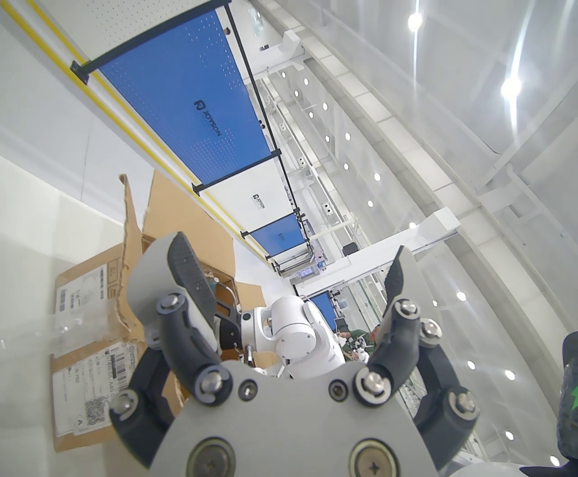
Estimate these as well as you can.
From where the picture was taken, point (346, 270) is about 6.1 m away.
Relative to the camera, point (489, 200) sits at a depth of 4.6 m.
The vector from point (468, 99) to point (269, 3) has a length of 7.9 m.
Along the camera's viewing axis, point (468, 99) is 4.2 m out.
The depth at point (269, 3) is 7.3 m.
Point (279, 220) sits 3.8 m from the camera.
As far as I can tell, point (293, 117) is 8.7 m from the camera.
Straight-line distance, point (346, 270) to point (293, 117): 6.6 m.
